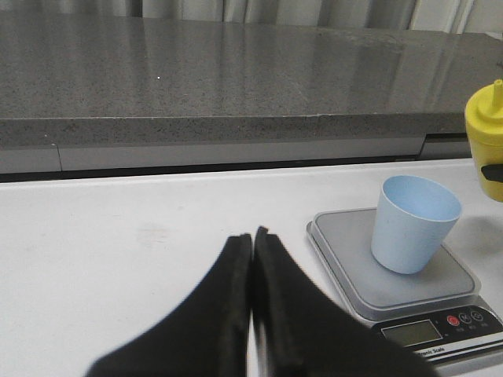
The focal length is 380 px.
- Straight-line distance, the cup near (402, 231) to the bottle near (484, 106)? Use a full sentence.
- The real-world distance between the cup near (402, 231) and the bottle near (484, 106) is approximately 5.8 inches.
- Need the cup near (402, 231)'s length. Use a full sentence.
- End to end, the cup near (402, 231) spans about 3.9 inches.
